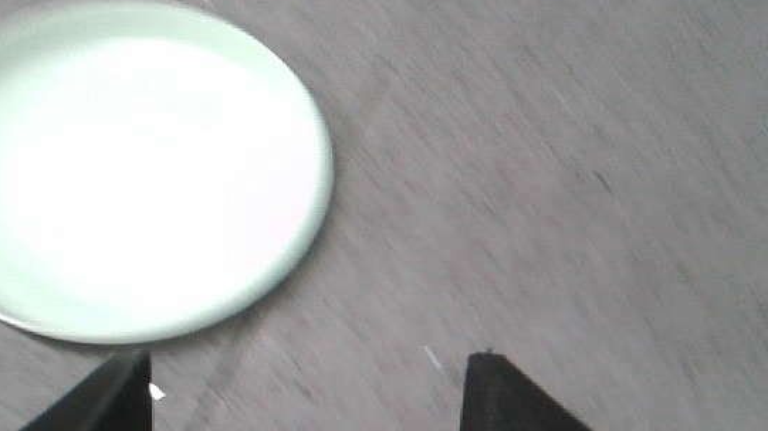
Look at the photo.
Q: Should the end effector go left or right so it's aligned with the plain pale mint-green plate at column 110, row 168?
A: left
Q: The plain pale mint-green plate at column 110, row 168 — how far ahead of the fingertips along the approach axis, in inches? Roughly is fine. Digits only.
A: 8
